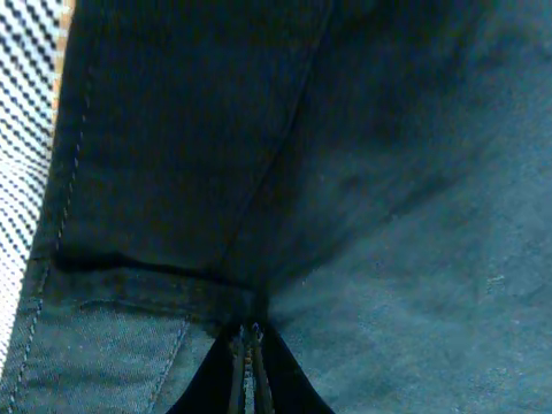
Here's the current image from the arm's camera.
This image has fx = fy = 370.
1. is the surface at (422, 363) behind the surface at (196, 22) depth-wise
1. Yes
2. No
1
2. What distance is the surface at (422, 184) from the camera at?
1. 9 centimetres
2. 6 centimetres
1
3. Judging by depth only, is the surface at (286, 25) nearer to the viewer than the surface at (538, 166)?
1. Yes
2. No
1
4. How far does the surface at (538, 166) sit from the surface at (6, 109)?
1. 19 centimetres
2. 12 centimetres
2
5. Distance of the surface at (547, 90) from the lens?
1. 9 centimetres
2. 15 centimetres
1
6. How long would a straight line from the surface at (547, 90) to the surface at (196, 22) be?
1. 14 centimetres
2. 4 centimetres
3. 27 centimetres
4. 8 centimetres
4
